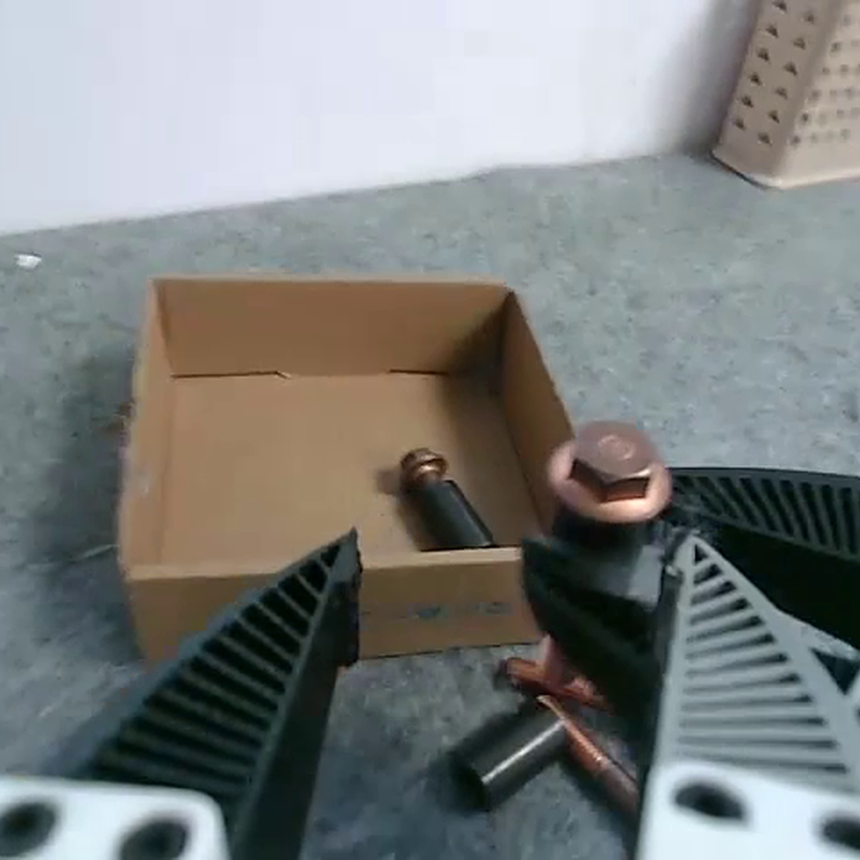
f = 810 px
How wide is the copper bolt located at (608, 475) from the gripper's point of view (meters)? Just the number.
0.018
The copper bolt located at (608, 475) from the brown cardboard box located at (285, 389), distance (meters)? Just the number.
0.250
What's farther from the viewpoint: the copper bolt located at (608, 475) or the perforated beige holder located at (839, 72)?
perforated beige holder
